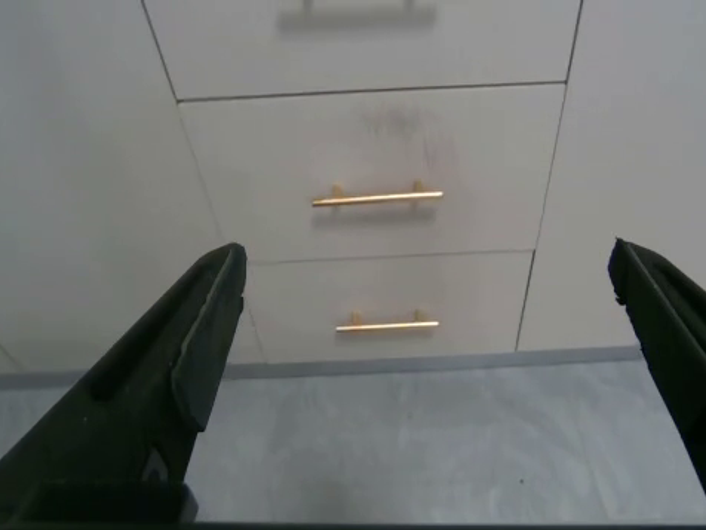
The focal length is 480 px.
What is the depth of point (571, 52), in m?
0.473
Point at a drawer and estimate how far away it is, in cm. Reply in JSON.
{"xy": [251, 46], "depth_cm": 45.7}
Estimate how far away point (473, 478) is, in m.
0.740
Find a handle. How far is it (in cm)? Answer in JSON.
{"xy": [421, 324], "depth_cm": 71.8}
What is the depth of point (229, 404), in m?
0.840
